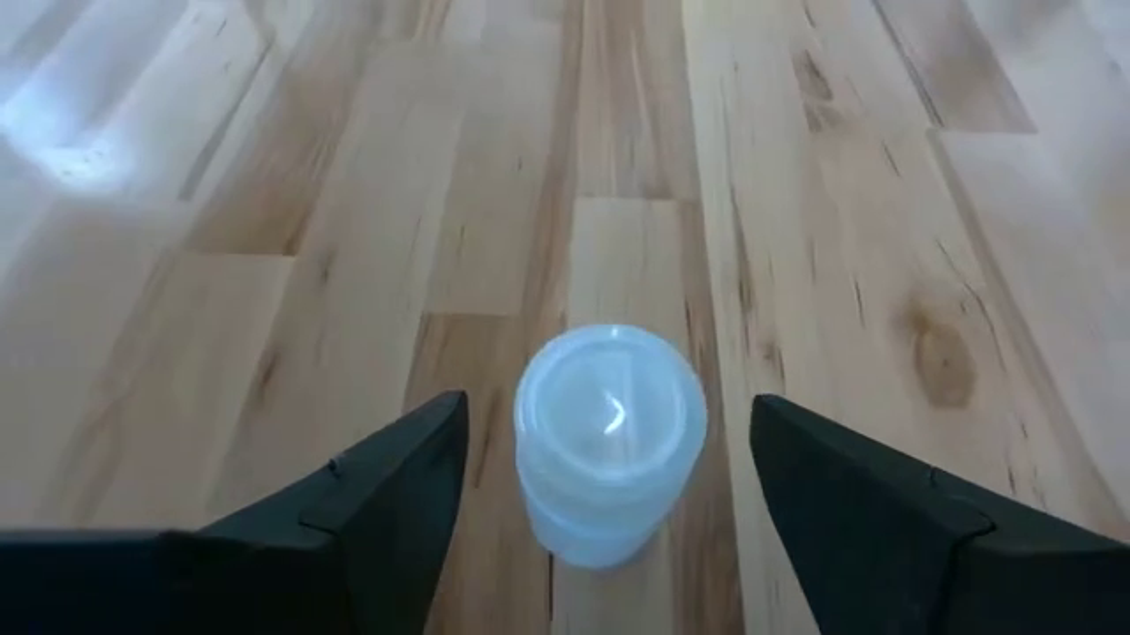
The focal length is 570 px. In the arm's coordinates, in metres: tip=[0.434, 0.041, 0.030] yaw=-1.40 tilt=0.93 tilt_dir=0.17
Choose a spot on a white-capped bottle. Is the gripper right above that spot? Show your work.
White-capped bottle: pixel (610, 438)
Where the gripper would land: (621, 422)
Offset right in the image ≈ -0.004 m
Offset up in the image ≈ -0.011 m
Image right, in the arm's axes = (cos(yaw), sin(yaw)) = (cos(-1.40), sin(-1.40)) = (0.170, -0.985)
Image up, in the arm's axes = (-sin(yaw), cos(yaw)) = (0.985, 0.170)
Move = offset right * image right + offset up * image up = -0.004 * (0.170, -0.985) + (-0.011) * (0.985, 0.170) = (-0.012, 0.002) m
Goal = tip + move = (0.434, 0.041) + (-0.012, 0.002) = (0.422, 0.043) m
Distance to move = sqrt((-0.012)^2 + 0.002^2) = 0.012 m
Lined up (within 0.02 m)? 0.012 < 0.02, so yes
